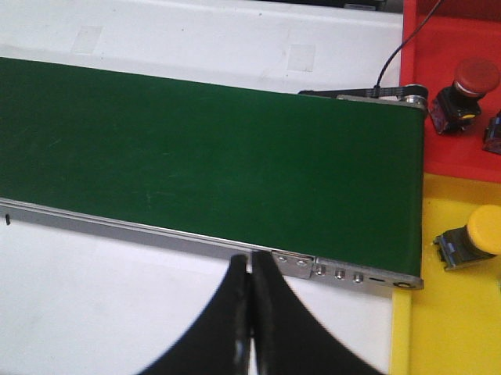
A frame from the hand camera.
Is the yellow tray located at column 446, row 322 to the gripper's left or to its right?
right
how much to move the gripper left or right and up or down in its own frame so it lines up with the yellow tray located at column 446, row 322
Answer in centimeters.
right: 16.4, then down: 15.9
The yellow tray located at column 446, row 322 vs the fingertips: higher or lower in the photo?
lower
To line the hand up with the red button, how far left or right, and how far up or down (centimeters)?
right: 19.7, then up: 3.7
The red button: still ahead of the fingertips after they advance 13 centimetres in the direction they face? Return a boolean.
true
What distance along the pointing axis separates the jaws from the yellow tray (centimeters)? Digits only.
16.9
